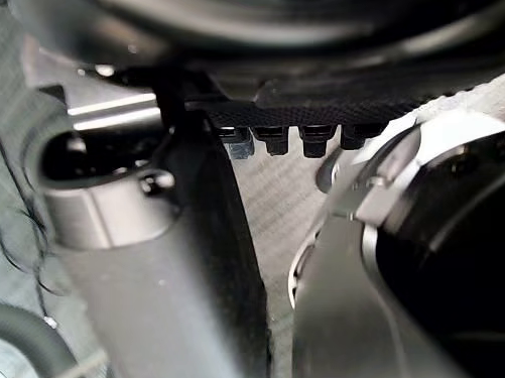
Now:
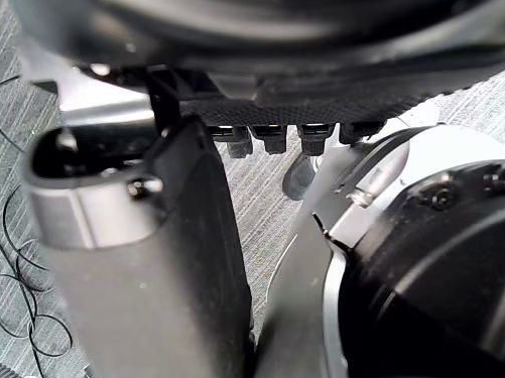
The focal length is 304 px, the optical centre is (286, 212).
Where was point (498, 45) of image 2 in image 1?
on the gripper
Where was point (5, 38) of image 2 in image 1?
out of view
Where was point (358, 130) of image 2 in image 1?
on the gripper
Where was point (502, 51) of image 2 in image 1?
on the gripper
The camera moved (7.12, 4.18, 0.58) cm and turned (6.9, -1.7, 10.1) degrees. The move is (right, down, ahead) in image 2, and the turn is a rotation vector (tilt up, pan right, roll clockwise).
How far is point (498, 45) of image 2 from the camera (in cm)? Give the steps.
In image 1: it moves with the camera, so can't triangulate
Estimated depth: about 4.7 cm
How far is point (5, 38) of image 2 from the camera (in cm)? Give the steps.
In image 1: out of view, so can't triangulate
Estimated depth: about 65.6 cm
